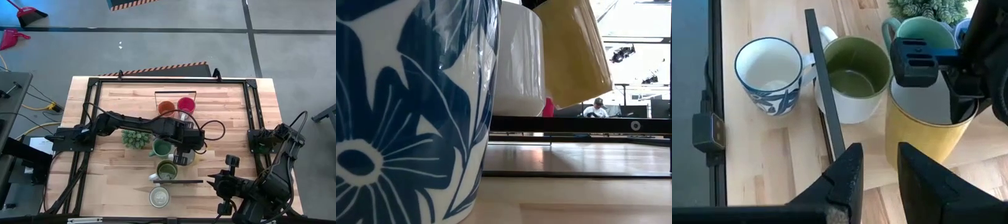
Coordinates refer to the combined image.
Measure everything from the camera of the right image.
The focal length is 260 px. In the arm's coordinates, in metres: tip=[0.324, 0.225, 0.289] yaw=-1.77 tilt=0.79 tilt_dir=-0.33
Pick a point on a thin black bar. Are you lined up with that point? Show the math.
Thin black bar: pixel (826, 106)
Spot straight below the gripper: (839, 204)
Offset right in the picture ~ -0.027 m
Offset up in the picture ~ 0.077 m
Picture right, in the arm's axes = (cos(yaw), sin(yaw)) = (cos(-1.77), sin(-1.77)) = (-0.198, -0.980)
Picture up, in the arm's axes = (-sin(yaw), cos(yaw)) = (0.980, -0.198)
Move = offset right * picture right + offset up * picture up = -0.027 * (-0.198, -0.980) + 0.077 * (0.980, -0.198) = (0.081, 0.011) m
Goal = tip + move = (0.324, 0.225) + (0.081, 0.011) = (0.405, 0.236) m
Distance to move = sqrt(0.081**2 + 0.011**2) = 0.082 m
Lined up (within 0.02 m)? 0.082 >= 0.02, so no
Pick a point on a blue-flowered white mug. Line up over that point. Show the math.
Blue-flowered white mug: pixel (769, 74)
Spot straight below the gripper: (839, 204)
Offset right in the picture ~ -0.118 m
Offset up in the picture ~ 0.184 m
Picture right, in the arm's axes = (cos(yaw), sin(yaw)) = (cos(-1.77), sin(-1.77)) = (-0.198, -0.980)
Picture up, in the arm's axes = (-sin(yaw), cos(yaw)) = (0.980, -0.198)
Move = offset right * picture right + offset up * picture up = -0.118 * (-0.198, -0.980) + 0.184 * (0.980, -0.198) = (0.204, 0.079) m
Goal = tip + move = (0.324, 0.225) + (0.204, 0.079) = (0.528, 0.304) m
Distance to move = sqrt(0.204**2 + 0.079**2) = 0.219 m
Lined up before moving (within 0.02 m)? 0.219 >= 0.02, so no
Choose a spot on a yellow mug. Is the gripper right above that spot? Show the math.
Yellow mug: pixel (927, 128)
Spot straight below the gripper: (839, 204)
Offset right in the picture ~ 0.073 m
Offset up in the picture ~ 0.058 m
Picture right, in the arm's axes = (cos(yaw), sin(yaw)) = (cos(-1.77), sin(-1.77)) = (-0.198, -0.980)
Picture up, in the arm's axes = (-sin(yaw), cos(yaw)) = (0.980, -0.198)
Move = offset right * picture right + offset up * picture up = 0.073 * (-0.198, -0.980) + 0.058 * (0.980, -0.198) = (0.042, -0.083) m
Goal = tip + move = (0.324, 0.225) + (0.042, -0.083) = (0.366, 0.142) m
Distance to move = sqrt(0.042**2 + (-0.083)**2) = 0.093 m
Lined up (within 0.02 m)? 0.093 >= 0.02, so no
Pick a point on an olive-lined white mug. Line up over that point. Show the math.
Olive-lined white mug: pixel (853, 78)
Spot straight below the gripper: (839, 204)
Offset right in the picture ~ 0.013 m
Offset up in the picture ~ 0.186 m
Picture right, in the arm's axes = (cos(yaw), sin(yaw)) = (cos(-1.77), sin(-1.77)) = (-0.198, -0.980)
Picture up, in the arm's axes = (-sin(yaw), cos(yaw)) = (0.980, -0.198)
Move = offset right * picture right + offset up * picture up = 0.013 * (-0.198, -0.980) + 0.186 * (0.980, -0.198) = (0.180, -0.050) m
Goal = tip + move = (0.324, 0.225) + (0.180, -0.050) = (0.504, 0.175) m
Distance to move = sqrt(0.180**2 + (-0.050)**2) = 0.187 m
Lined up before moving (within 0.02 m)? 0.187 >= 0.02, so no
